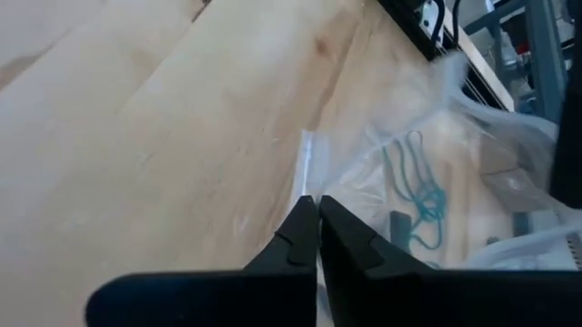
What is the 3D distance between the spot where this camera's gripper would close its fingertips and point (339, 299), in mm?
38

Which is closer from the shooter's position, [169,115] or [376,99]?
[169,115]

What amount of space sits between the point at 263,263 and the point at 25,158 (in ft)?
0.478

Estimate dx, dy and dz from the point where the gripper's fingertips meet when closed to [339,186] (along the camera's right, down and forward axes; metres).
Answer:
(0.033, 0.003, 0.152)

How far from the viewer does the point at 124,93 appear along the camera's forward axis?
17.3 cm

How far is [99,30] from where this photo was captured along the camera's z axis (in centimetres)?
17.2

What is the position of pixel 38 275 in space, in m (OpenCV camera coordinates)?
(-0.114, 0.051, 0.133)

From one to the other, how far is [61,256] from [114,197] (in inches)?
1.37

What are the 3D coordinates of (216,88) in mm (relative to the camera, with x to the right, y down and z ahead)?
(-53, -53, 211)

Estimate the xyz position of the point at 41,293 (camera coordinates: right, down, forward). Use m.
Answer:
(-0.112, 0.059, 0.132)

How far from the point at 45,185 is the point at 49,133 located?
1.06 inches

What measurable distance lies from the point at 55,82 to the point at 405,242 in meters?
0.305

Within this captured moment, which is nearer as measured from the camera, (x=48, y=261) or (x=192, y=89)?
(x=48, y=261)

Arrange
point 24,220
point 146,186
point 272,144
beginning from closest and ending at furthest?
1. point 24,220
2. point 146,186
3. point 272,144

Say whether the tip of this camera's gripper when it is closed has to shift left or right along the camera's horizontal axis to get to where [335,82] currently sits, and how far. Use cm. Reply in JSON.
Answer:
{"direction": "right", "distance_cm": 3.3}

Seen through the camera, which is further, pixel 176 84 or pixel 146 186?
pixel 176 84

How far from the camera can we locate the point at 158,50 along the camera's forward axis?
0.191m

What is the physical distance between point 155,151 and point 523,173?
18.49 inches

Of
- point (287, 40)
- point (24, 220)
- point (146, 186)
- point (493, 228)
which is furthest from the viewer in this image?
point (493, 228)

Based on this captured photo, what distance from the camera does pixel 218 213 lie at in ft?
0.623

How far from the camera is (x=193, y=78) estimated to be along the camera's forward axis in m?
0.202

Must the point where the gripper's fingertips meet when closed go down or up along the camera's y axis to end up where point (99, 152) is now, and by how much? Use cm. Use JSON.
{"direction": "up", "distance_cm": 2.4}

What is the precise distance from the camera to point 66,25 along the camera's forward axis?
0.163m

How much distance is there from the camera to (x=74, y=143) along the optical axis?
152mm

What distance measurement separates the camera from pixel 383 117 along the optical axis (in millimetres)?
327

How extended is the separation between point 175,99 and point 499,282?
0.192 metres

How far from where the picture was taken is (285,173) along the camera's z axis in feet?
0.753
